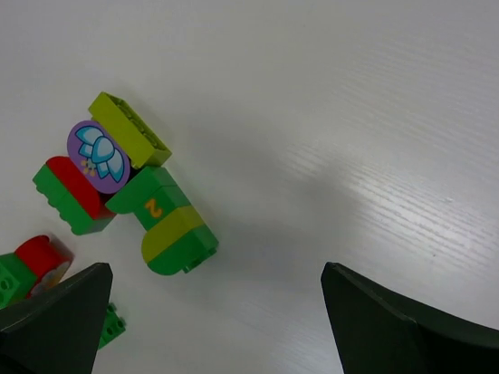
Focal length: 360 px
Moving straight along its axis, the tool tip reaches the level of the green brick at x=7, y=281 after 0.063 m.
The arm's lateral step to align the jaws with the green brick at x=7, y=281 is 0.162 m to the left.
